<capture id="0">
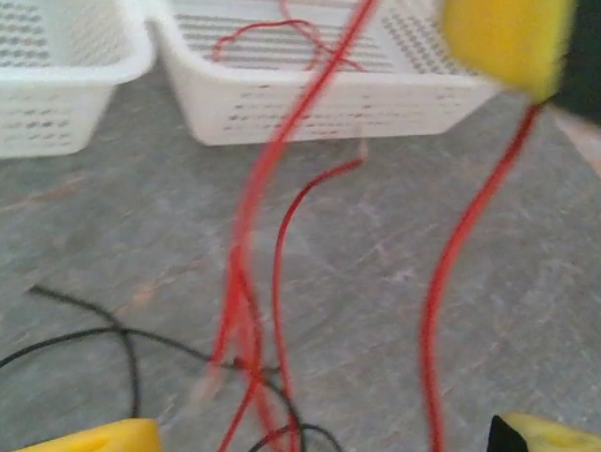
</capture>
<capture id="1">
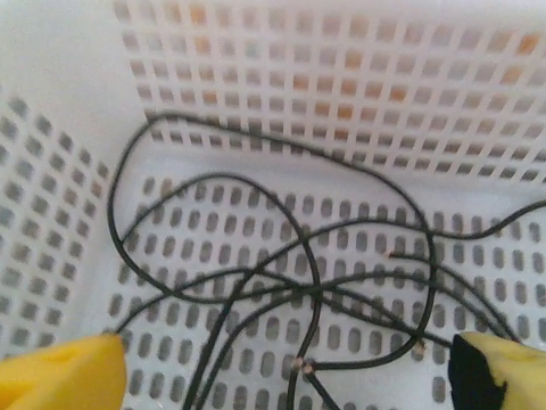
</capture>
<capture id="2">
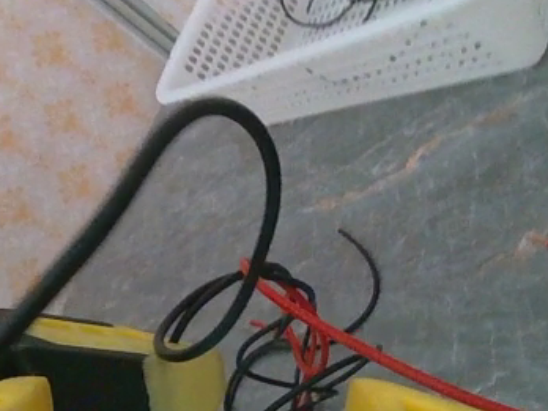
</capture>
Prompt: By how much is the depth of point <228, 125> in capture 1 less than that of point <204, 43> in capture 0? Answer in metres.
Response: 0.299 m.

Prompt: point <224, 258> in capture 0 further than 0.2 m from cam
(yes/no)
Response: Yes.

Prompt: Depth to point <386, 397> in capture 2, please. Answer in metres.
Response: 0.085 m.

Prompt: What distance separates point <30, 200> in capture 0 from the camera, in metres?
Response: 0.363 m.

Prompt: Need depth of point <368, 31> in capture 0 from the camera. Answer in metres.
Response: 0.639 m.

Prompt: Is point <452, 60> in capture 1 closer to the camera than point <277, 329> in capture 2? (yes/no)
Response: Yes.

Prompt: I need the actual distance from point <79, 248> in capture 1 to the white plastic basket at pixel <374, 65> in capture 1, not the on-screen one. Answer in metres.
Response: 0.157 m.

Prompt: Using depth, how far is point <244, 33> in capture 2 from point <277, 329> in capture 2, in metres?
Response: 0.314 m.

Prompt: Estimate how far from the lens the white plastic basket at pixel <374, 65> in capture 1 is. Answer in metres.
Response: 0.181 m.

